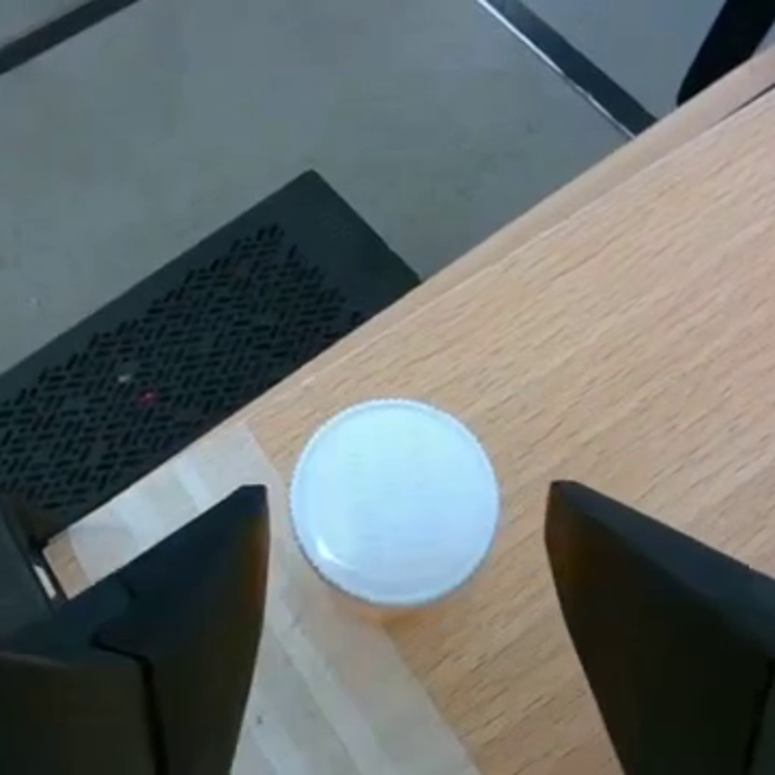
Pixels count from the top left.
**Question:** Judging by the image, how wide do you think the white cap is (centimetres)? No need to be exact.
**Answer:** around 3 centimeters

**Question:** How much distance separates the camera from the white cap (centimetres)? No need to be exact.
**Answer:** around 9 centimeters

